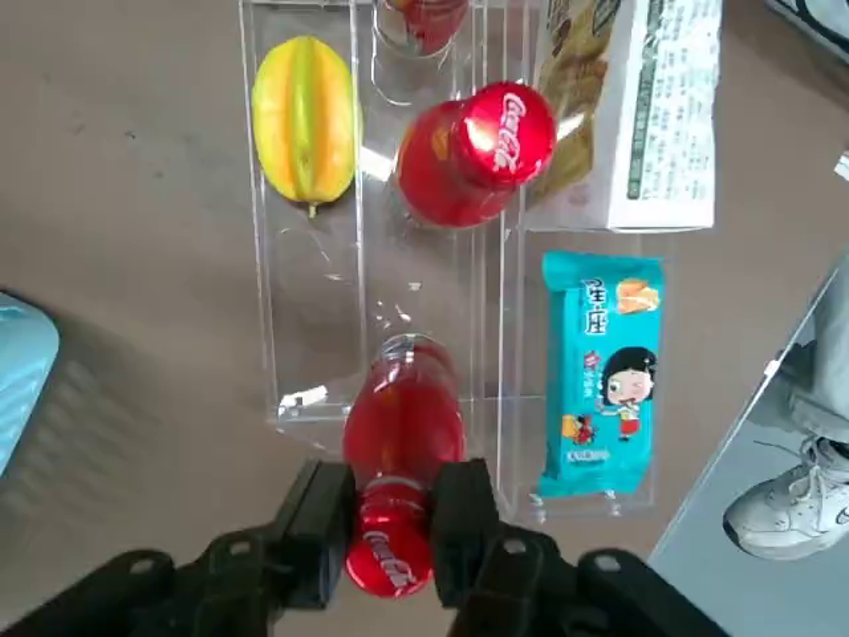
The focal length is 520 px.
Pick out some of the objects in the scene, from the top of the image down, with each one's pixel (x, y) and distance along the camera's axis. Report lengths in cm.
- white snack box: [650, 163]; 15.8 cm
- clear plastic tray: [334, 285]; 40.0 cm
- teal snack packet: [605, 312]; 23.1 cm
- light blue plastic container: [28, 339]; 34.0 cm
- white sneaker: [800, 512]; 72.3 cm

